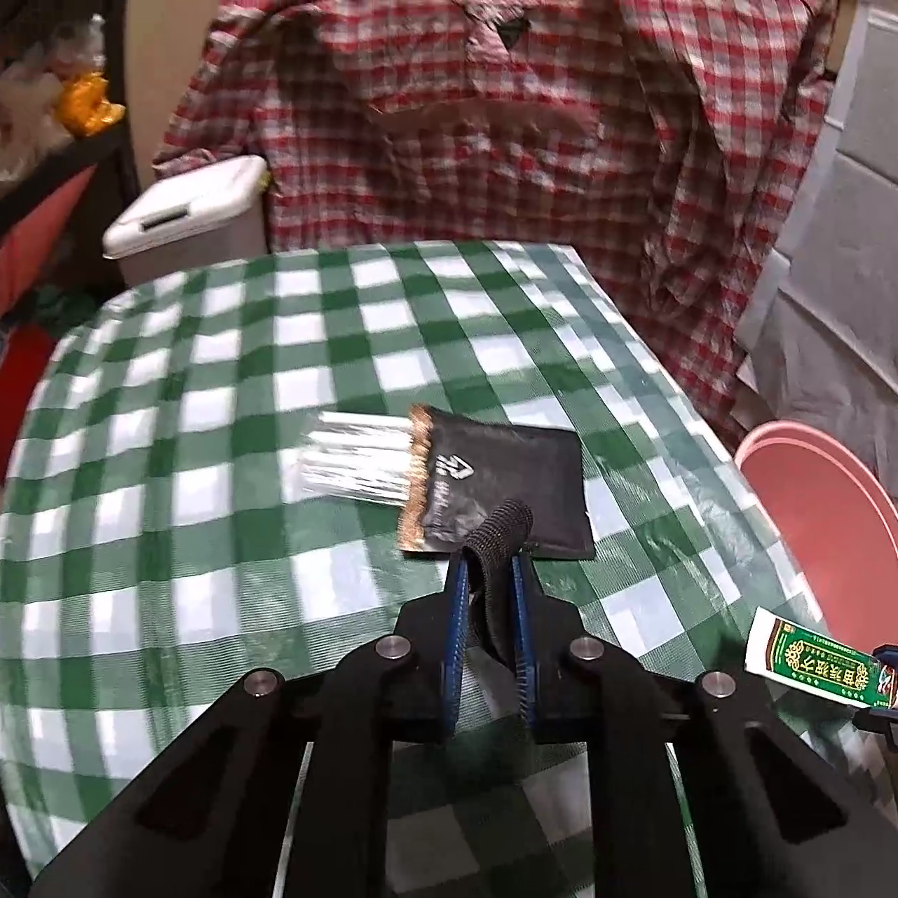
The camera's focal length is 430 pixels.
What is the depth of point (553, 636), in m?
0.084
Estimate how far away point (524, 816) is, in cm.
11.7
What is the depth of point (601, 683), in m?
0.068
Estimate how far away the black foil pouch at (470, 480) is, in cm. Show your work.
Physical size ≈ 8.1 cm
Edges: (409, 477), (583, 486)
Size in pixels = √((583 − 409)² + (486 − 477)²) = 174 px
Depth = focal length × physical size / size in pixels = 430 × 8.1 / 174 = 20.0 cm
